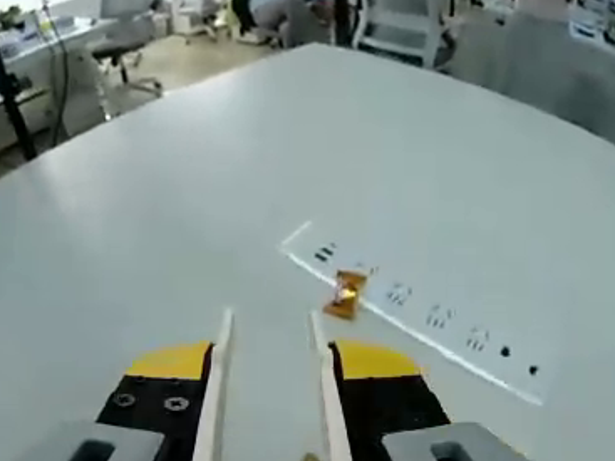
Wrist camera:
**Question:** Is the table at (232, 166) nearer to the camera than pixel (289, 36), or the other way round? Reply in plain English.
**Answer:** Out of pixel (289, 36) and the table at (232, 166), closest to the camera is the table at (232, 166).

**Question:** What's the z-distance of pixel (232, 27) from the camera? No need to be exact. Reply in plain English.
**Answer:** Along the camera's viewing axis, pixel (232, 27) is 3449 millimetres out.

**Question:** Let me know the depth of pixel (419, 15). No need to be exact. Reply in plain English.
**Answer:** The depth of pixel (419, 15) is 1469 millimetres.

**Question:** Now find how far pixel (419, 15) is from pixel (289, 36). No need to be exact. Reply in plain English.
**Answer:** distance from pixel (289, 36) to pixel (419, 15) is roughly 815 millimetres

**Question:** dist the gold-wrapped food at (346, 294) to the table at (232, 166)? No need to be exact. Reply in plain English.
**Answer:** The estimated distance from the table at (232, 166) to the gold-wrapped food at (346, 294) is 243 millimetres.

**Question:** Distance of pixel (284, 202) relative to pixel (453, 371)? No need to be exact. Reply in plain English.
**Answer:** The vector from pixel (453, 371) to pixel (284, 202) has a length of 256 millimetres.

